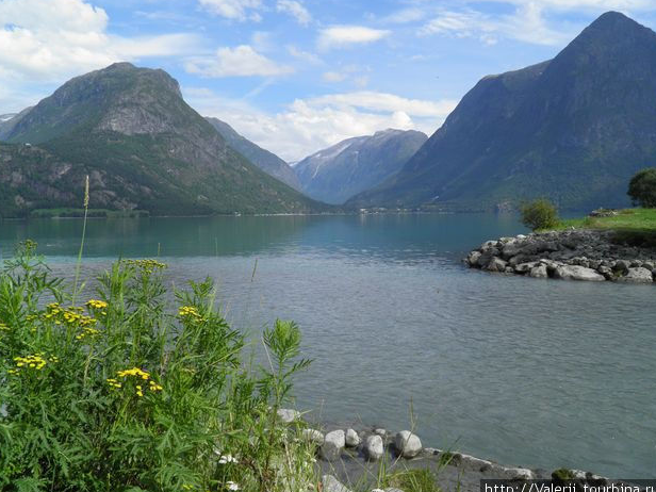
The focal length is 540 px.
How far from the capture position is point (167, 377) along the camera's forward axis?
690 cm

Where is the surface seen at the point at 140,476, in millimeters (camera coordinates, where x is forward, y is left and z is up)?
(5408, 1889, -2318)

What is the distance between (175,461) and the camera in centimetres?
557

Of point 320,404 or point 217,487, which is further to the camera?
point 320,404

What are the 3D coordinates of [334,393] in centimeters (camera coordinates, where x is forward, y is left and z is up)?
(1913, -25, -525)

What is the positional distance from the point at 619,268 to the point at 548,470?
39.3 meters

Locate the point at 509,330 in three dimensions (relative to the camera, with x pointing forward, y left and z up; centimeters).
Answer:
(2873, -971, -453)

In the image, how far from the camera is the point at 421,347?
25498mm

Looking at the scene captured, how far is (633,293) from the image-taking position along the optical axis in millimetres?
39678

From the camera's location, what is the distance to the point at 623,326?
1155 inches

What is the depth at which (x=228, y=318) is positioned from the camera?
94.8ft

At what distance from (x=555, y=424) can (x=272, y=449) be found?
11.7 meters

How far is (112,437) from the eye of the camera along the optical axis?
5.54 m

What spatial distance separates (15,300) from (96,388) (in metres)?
1.44

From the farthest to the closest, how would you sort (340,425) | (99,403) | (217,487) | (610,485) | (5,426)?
(340,425) > (610,485) > (217,487) > (99,403) > (5,426)

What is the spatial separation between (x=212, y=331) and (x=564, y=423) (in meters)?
12.8

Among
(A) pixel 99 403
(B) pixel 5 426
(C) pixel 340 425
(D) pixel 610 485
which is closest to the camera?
(B) pixel 5 426

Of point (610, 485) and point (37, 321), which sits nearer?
point (37, 321)

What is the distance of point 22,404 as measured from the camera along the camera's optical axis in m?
5.50

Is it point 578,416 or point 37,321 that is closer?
point 37,321

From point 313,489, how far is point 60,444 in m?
4.79

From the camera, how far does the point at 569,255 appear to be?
5435 cm

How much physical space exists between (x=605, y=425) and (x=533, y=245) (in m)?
44.3
